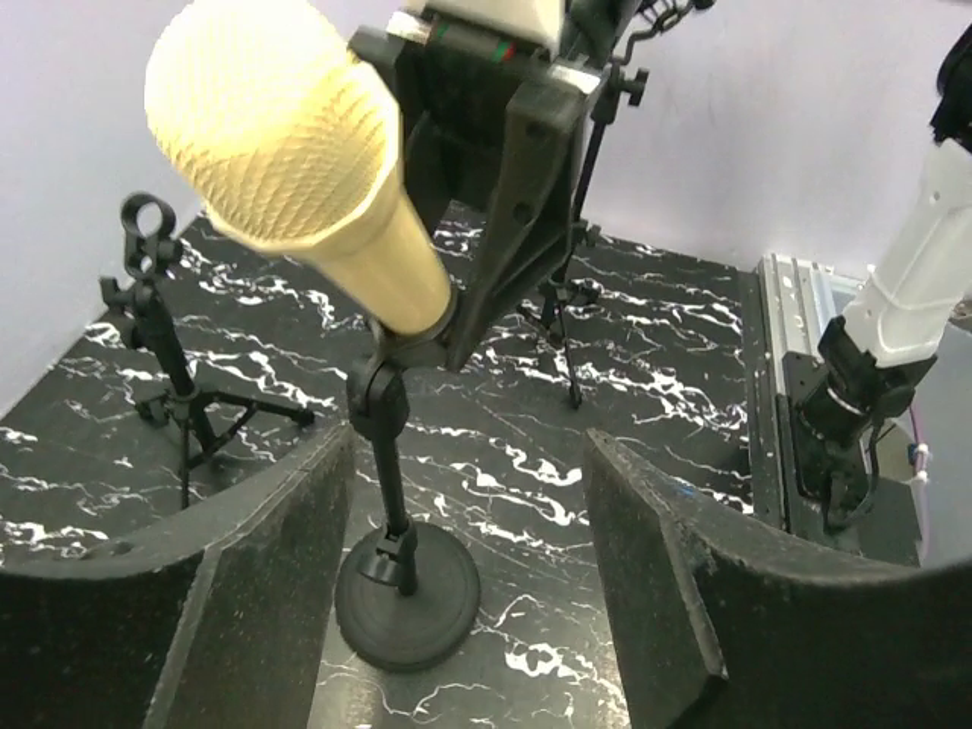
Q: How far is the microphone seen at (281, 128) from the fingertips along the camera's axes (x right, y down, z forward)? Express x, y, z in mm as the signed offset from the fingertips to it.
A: (-37, -67, -29)
